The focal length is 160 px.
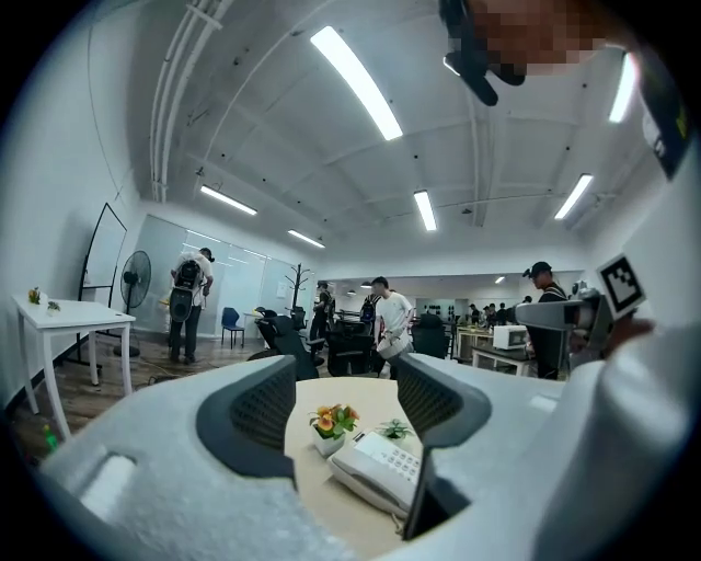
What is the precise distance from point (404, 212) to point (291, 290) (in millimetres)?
4171

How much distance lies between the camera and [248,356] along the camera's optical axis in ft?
8.724

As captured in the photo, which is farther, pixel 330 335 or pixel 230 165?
pixel 230 165

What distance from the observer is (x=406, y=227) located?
4.689m

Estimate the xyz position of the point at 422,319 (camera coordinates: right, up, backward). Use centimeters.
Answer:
(87.7, -51.3, -187.4)

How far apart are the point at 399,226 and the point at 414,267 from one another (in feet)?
4.671

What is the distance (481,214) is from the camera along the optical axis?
3.127 meters

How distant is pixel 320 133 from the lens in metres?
2.176

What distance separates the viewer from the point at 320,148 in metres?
2.486

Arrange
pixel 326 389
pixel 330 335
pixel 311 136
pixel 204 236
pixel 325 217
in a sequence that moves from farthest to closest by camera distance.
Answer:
pixel 325 217, pixel 204 236, pixel 311 136, pixel 330 335, pixel 326 389

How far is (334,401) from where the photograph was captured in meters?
0.566

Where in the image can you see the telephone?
(377,469)

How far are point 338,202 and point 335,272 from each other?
8.131 ft

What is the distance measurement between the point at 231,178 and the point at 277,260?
8.722ft

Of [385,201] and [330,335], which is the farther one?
[385,201]

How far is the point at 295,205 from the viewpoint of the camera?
4118 mm

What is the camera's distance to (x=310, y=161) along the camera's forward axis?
2748mm

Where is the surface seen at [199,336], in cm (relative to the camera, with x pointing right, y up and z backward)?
(-348.6, -139.5, -293.7)
